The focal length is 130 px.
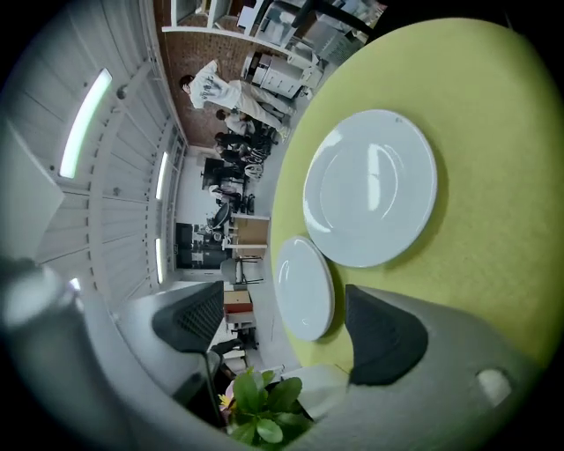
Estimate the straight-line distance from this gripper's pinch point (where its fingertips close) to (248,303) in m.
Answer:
3.57

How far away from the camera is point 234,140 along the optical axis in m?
2.17

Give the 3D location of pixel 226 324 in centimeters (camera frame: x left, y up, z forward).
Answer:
(131.6, -241.7, 250.1)

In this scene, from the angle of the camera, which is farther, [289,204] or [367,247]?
[289,204]

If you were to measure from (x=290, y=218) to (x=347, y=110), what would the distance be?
190mm

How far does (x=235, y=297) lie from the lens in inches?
122.21

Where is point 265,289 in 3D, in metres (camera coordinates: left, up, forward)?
(0.306, -1.240, 2.243)

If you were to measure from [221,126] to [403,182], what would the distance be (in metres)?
4.36

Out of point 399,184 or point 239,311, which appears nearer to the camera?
point 399,184

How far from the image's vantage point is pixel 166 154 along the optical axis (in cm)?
239.8

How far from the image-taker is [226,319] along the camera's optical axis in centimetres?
254.6

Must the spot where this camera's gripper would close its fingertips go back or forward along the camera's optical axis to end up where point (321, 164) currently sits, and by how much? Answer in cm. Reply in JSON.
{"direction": "forward", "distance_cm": 5.1}

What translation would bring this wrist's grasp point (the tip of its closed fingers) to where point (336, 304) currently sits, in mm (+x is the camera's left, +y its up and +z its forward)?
(-66, -39, 20)

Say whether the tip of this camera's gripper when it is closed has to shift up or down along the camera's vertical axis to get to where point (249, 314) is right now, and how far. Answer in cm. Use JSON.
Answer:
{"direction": "down", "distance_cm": 227.8}

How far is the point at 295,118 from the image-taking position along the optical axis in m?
1.65

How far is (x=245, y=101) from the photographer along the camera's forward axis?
4.616 feet

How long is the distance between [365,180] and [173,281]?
17.132 feet

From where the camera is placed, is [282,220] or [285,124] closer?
[282,220]

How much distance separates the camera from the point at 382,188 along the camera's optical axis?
0.294ft

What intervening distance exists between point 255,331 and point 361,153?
3990mm

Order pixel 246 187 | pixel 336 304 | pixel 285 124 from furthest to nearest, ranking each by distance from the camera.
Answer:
pixel 246 187 → pixel 285 124 → pixel 336 304

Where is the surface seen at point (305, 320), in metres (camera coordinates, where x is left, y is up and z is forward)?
(-0.032, -0.139, 0.160)

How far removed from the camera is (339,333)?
0.11 m

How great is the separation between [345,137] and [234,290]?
165.76 inches

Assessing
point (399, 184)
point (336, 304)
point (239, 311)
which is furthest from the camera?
point (239, 311)

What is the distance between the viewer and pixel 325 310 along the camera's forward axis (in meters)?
0.13

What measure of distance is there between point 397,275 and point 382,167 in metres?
0.08
